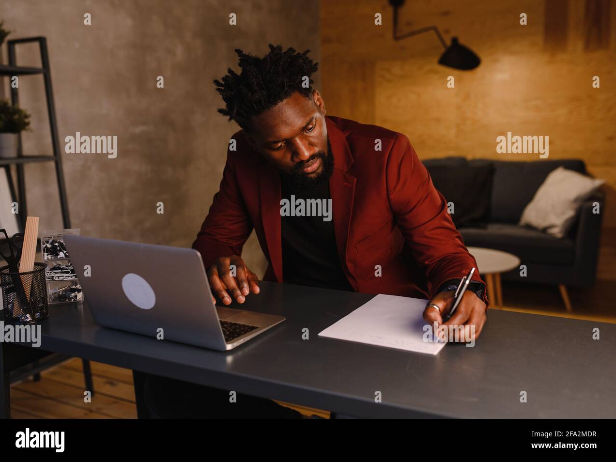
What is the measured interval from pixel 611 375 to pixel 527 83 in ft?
13.2

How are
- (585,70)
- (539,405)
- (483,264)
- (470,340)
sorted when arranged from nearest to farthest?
1. (539,405)
2. (470,340)
3. (483,264)
4. (585,70)

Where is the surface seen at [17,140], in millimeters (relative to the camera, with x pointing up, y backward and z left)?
(379, -2265, 1219)

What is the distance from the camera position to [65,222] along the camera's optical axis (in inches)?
97.3

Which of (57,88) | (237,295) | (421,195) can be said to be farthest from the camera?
(57,88)

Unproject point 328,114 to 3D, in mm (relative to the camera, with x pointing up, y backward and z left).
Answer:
(1125, -5208, -193)

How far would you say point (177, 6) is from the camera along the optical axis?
3.41 m

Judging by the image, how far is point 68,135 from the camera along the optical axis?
2732 mm

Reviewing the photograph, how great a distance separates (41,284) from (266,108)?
27.9 inches

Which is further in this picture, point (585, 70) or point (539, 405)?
point (585, 70)

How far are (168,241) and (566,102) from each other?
3249 mm

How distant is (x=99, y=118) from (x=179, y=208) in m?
0.85

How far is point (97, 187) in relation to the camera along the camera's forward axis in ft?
9.60

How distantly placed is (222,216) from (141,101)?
5.53 feet

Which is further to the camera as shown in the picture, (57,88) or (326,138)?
(57,88)

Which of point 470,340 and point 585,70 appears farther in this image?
point 585,70

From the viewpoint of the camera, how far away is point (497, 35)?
14.7ft

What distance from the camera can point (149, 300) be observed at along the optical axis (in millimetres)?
1023

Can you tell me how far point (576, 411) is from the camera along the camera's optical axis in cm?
78

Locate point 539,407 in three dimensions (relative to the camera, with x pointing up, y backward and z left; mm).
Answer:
(-256, -788, -337)

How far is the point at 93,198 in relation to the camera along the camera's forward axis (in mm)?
2912

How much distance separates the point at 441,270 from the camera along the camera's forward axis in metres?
1.40

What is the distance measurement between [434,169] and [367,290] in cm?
301
